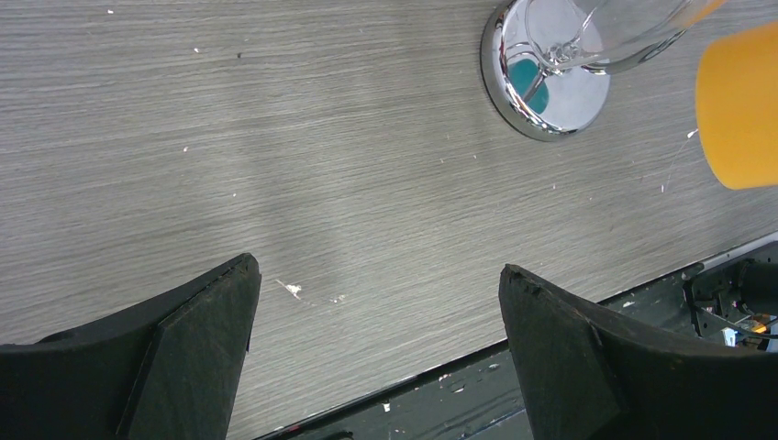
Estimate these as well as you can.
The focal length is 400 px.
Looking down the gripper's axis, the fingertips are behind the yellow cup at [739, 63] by 93 millimeters.
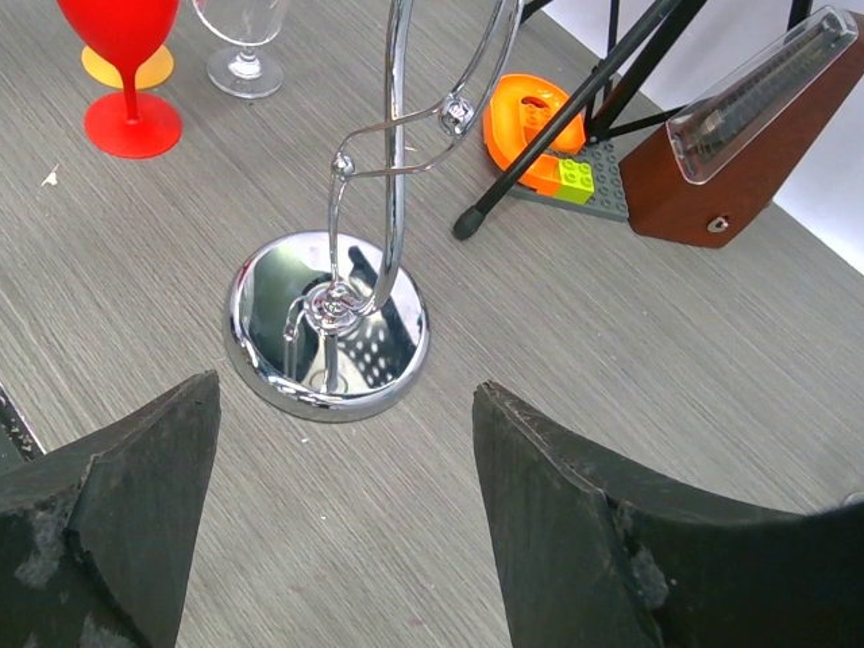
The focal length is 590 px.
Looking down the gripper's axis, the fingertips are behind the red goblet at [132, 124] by 339 millimeters.
